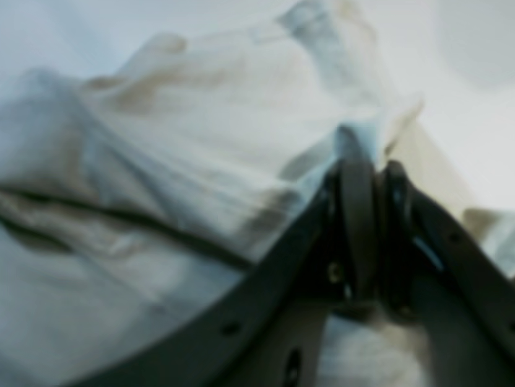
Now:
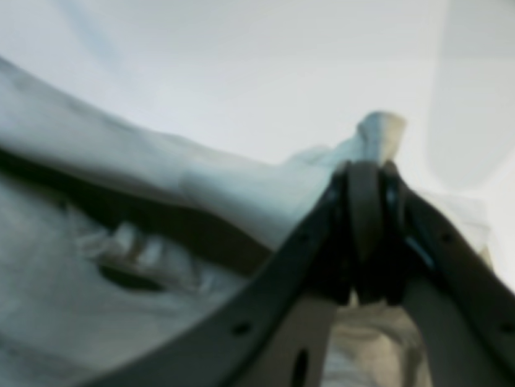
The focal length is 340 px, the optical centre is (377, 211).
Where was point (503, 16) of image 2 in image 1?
out of view
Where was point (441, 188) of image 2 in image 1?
[473, 90]
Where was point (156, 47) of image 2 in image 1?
out of view
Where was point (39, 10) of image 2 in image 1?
out of view
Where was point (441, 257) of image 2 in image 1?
on the gripper
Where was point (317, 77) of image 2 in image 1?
out of view
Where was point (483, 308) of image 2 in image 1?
on the gripper
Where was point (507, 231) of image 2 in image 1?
out of view
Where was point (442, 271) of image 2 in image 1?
on the gripper
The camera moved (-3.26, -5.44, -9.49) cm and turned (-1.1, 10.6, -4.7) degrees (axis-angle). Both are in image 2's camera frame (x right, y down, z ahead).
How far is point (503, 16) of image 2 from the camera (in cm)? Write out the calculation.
In image 1: out of view, so can't triangulate
Depth by eye ≈ 39.8 cm
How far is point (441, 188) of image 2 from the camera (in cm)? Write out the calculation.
In image 1: (473, 90)
Lens distortion: small
Corrected for the turn = (473, 90) rotated by (1.1, -10.6, 4.7) degrees = (418, 93)
Disparity in y = 93 - 188 = -95 px
Pixels from centre = 93 - 211 = -118 px
Depth = (focal length * move down - pixels from centre * move ahead) / disparity = (340 * (-5.44) - (-118) * (-9.49)) / (-95) = (-1849.6 - 1119.82) / (-95) = -2969.42 / (-95) = 31.3 cm
